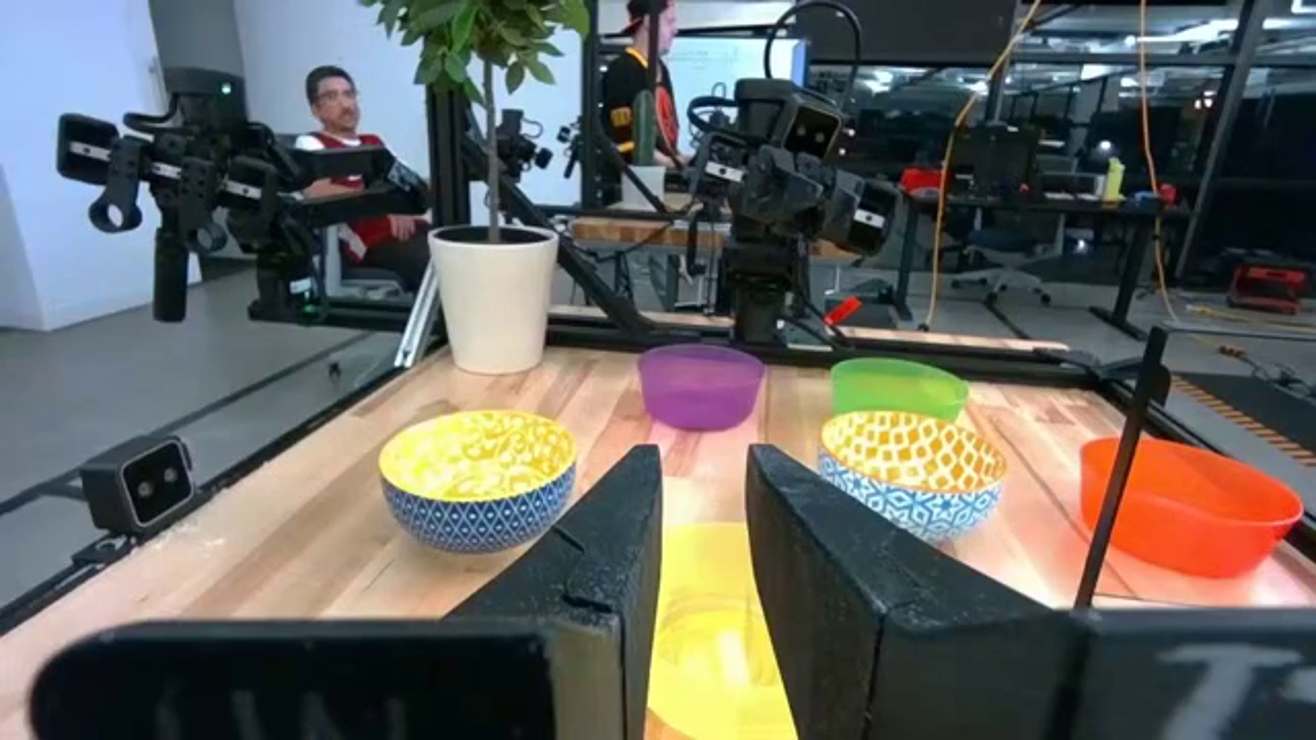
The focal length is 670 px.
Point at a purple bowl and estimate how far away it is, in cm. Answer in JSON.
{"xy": [714, 393], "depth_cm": 58.3}
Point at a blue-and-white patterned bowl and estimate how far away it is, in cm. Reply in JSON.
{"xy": [907, 461], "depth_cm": 49.6}
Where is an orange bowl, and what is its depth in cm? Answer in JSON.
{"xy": [1230, 525], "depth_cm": 38.9}
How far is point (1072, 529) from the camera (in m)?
0.460
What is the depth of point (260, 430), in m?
2.363
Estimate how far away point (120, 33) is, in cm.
322.8
